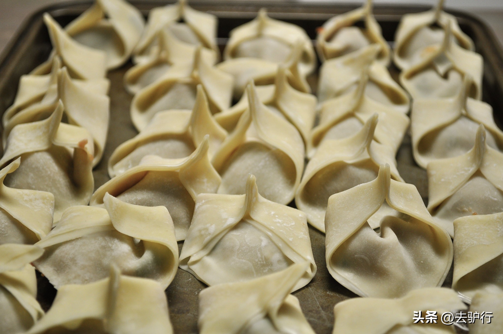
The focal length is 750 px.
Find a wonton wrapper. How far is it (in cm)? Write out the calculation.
Pixel: (109, 244)
Edge pixels: (37, 245), (174, 238)
Size in the image = √((174 − 37)² + (245 − 238)²) = 137 px
True size ≈ 5.3 cm
Depth = focal length × true size ÷ size in the image = 750 × 5.3 ÷ 137 = 29.0 cm
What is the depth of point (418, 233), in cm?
30.1
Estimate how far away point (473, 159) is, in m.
0.33
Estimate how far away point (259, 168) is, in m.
0.33
